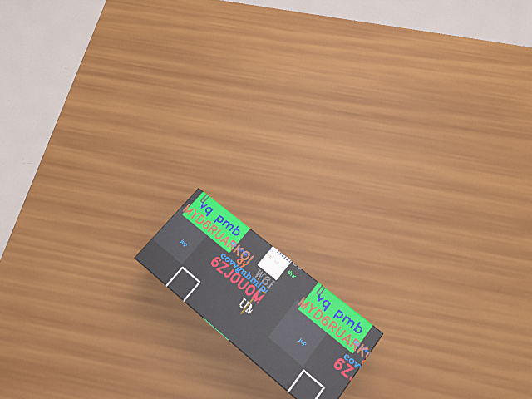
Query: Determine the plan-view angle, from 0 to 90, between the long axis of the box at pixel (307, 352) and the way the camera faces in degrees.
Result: 49
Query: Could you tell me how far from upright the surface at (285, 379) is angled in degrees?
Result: 90
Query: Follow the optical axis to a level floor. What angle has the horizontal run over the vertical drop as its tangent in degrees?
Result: 20
